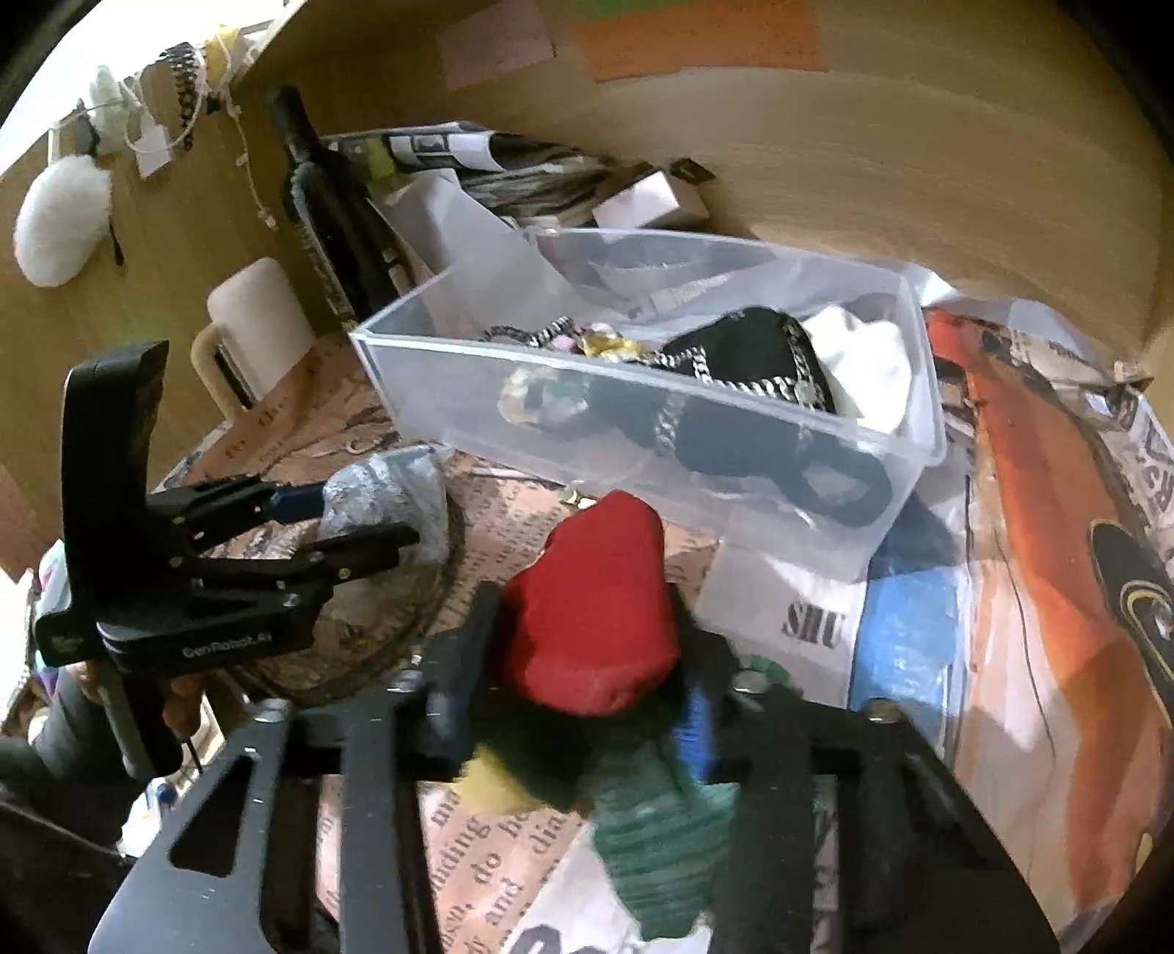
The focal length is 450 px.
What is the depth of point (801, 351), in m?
0.145
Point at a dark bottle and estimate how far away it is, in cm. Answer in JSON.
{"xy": [348, 243], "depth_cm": 28.2}
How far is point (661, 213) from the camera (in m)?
0.285
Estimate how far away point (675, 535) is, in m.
0.179
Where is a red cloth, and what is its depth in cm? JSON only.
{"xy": [593, 643], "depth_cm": 9.0}
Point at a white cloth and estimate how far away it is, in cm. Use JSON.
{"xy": [862, 356], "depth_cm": 13.9}
